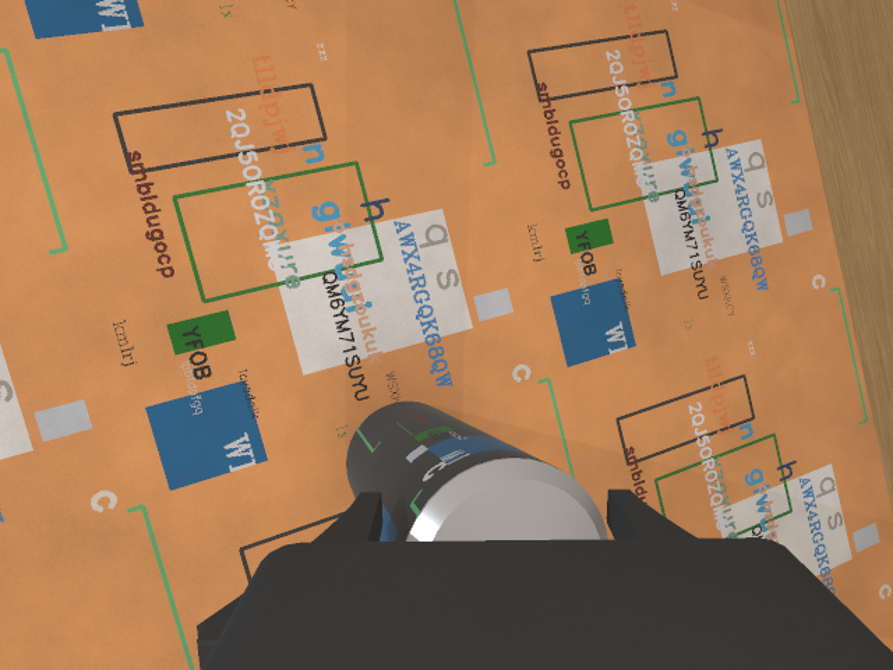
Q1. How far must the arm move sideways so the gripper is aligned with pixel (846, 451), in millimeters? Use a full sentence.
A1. With respect to the gripper tips, the lateral displacement of pixel (846, 451) is 213 mm right.

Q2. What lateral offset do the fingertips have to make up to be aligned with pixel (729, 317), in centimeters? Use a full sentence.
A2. The horizontal offset in the image from the tool tip to pixel (729, 317) is 13.7 cm right.

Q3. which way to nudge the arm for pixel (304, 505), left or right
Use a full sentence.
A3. Measured against the claw, pixel (304, 505) lies left.

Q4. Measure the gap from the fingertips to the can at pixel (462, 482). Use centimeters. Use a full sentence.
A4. From the end effector fingertips to the can at pixel (462, 482) it is 1.8 cm.

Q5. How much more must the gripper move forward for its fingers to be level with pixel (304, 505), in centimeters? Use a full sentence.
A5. Depth-wise, along the approach, pixel (304, 505) lies in front of the fingers by 9.7 cm.

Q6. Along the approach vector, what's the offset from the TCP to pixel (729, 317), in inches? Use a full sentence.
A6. For the fingertips to be even with pixel (729, 317), the arm must advance 6.7 in.

